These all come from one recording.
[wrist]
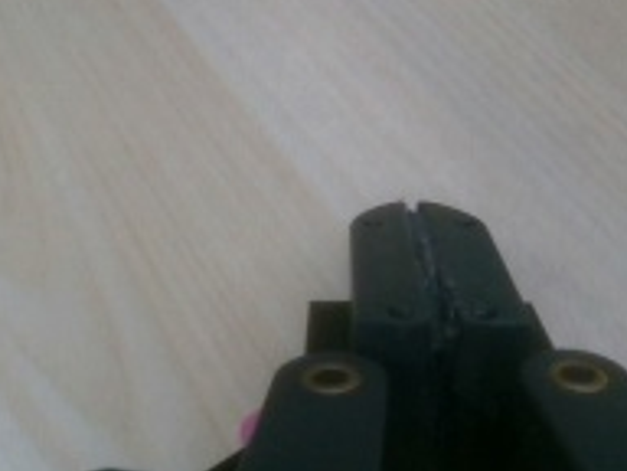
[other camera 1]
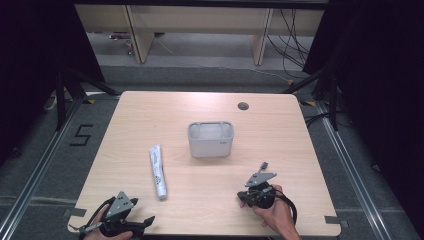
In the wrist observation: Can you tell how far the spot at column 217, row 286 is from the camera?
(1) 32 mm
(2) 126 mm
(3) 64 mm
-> 2
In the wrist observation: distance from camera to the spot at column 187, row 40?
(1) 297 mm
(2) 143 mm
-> 2
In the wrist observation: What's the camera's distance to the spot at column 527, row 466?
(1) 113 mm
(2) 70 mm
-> 2
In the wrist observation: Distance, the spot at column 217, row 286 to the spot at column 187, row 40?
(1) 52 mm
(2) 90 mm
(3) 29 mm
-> 1
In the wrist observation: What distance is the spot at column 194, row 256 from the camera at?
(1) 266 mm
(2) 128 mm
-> 2
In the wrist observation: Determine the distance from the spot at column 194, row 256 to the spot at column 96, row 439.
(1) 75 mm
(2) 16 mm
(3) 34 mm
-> 3
